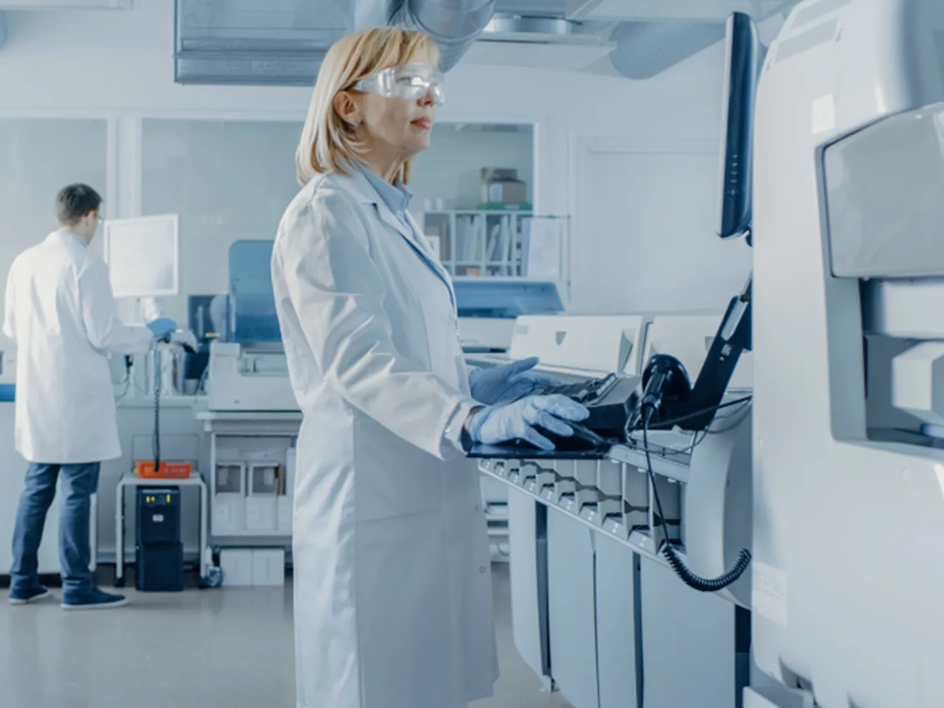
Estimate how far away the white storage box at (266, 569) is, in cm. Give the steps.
Edges: (268, 548), (268, 586)
Real size ≈ 15.1 cm
Size in the image = 586 - 548 = 38 px
Focal length ≈ 1110 px
Distance from the camera = focal length * real size / size in the image = 1110 * 15.1 / 38 = 441.1 cm
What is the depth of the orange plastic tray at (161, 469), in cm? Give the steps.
Edges: (133, 469), (191, 469)
Real size ≈ 23.3 cm
Size in the image = 191 - 133 = 58 px
Distance from the camera = focal length * real size / size in the image = 1110 * 23.3 / 58 = 445.9 cm
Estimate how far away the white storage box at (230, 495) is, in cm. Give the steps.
Edges: (227, 462), (227, 536)
Real size ≈ 29.9 cm
Size in the image = 536 - 462 = 74 px
Distance from the camera = focal length * real size / size in the image = 1110 * 29.9 / 74 = 448.5 cm
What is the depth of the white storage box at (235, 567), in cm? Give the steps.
Edges: (235, 548), (235, 586)
Real size ≈ 15.2 cm
Size in the image = 586 - 548 = 38 px
Distance from the camera = focal length * real size / size in the image = 1110 * 15.2 / 38 = 444.0 cm
